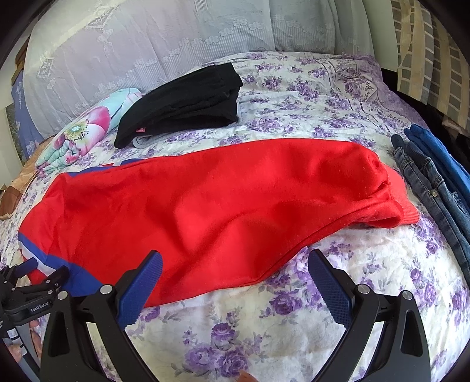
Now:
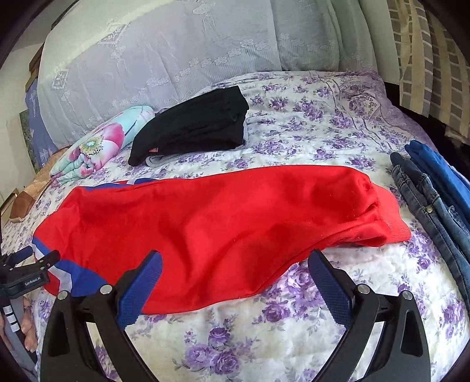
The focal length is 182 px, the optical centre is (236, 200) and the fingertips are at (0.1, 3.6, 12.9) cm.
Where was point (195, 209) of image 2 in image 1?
[187, 188]
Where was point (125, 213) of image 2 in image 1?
[110, 197]
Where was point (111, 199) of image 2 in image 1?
[95, 182]
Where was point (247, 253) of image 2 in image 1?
[249, 235]
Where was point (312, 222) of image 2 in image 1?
[321, 200]
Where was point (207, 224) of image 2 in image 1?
[201, 204]
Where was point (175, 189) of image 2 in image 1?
[164, 168]
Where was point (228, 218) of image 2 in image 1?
[225, 196]
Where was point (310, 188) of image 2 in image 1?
[316, 163]
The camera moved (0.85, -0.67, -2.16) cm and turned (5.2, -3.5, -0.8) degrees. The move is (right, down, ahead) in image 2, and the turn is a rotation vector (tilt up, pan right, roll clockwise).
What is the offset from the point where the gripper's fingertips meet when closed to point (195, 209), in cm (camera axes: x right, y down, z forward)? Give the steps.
Match in image 1: (187, 188)
Lens distortion: small
Corrected for the turn = (187, 188) rotated by (-5.2, 3.5, 0.8) degrees = (199, 204)
Shift in y = 204 - 209 = -5 px, too small to triangulate
Estimated depth: about 18.5 cm
Right of the camera = (x - centre x) * depth / focal length = (195 - 236) * 18.5 / 182 = -4.2 cm
Down from the camera = (y - centre y) * depth / focal length = (209 - 200) * 18.5 / 182 = 0.9 cm
From the fingertips = (right, down, depth) - fingertips = (-4.2, 0.9, 18.5) - (0.1, 3.6, 12.9) = (-4.3, -2.7, 5.6) cm
Would closing now pinch that exact spot? no
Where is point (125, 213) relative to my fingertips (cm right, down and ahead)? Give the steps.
Match in image 1: (110, 197)
Lens distortion: too large to triangulate
Estimated depth: about 22.8 cm
Right of the camera: about -16.2 cm
Down from the camera: about 1.9 cm
From the fingertips = (right, down, depth) - fingertips = (-16.2, 1.9, 22.8) - (0.1, 3.6, 12.9) = (-16.3, -1.7, 9.9) cm
Would closing now pinch that exact spot? no
